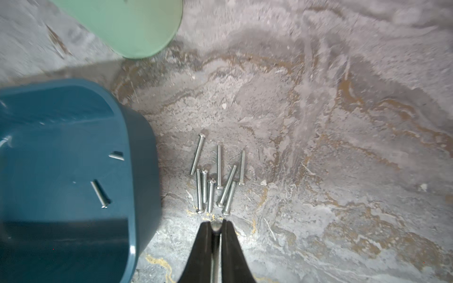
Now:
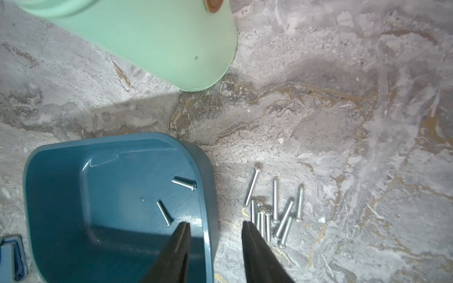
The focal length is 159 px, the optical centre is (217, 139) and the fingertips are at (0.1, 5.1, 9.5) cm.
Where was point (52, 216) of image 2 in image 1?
out of view
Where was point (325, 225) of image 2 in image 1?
[266, 188]
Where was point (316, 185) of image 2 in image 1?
[257, 148]
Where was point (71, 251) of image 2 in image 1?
out of view
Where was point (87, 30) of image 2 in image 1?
out of view
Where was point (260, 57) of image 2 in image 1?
[204, 25]
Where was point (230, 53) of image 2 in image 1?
[175, 18]
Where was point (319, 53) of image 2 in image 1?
[256, 23]
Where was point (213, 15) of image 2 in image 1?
out of view
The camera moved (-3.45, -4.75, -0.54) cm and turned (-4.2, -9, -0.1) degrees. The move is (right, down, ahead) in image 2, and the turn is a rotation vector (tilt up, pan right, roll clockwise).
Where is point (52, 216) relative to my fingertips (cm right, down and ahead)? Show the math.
In image 1: out of view, so can't triangulate
Estimated depth ≈ 21.6 cm
Right of the camera ≈ -22.5 cm
Down from the camera ≈ 9.8 cm
From the fingertips = (right, down, depth) - fingertips = (-22.5, 9.8, 21.6) - (0.1, 5.1, 9.5) = (-22.6, 4.7, 12.1) cm
Is that point where the fingertips would close? no
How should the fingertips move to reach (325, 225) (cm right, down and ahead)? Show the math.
In image 1: (266, 188)
Lens distortion: small
With the camera's turn undone = (266, 188) rotated by (4.2, 9, 0.1) degrees = (294, 178)
Shift in y = 178 - 225 = -47 px
Pixels from centre = 178 - 139 = 39 px
Depth = (focal length × move down - pixels from centre × move ahead) / shift = (159 × (-4.75) - 39 × (-0.54)) / (-47) = (-755.25 - (-21.06)) / (-47) = -734.19 / (-47) = 15.6 cm
Right of the camera ≈ 10.6 cm
Down from the camera ≈ 7.9 cm
From the fingertips = (right, down, depth) - fingertips = (10.6, 7.9, 15.6) - (0.1, 5.1, 9.5) = (10.5, 2.8, 6.1) cm
Is that point where the fingertips would close? no
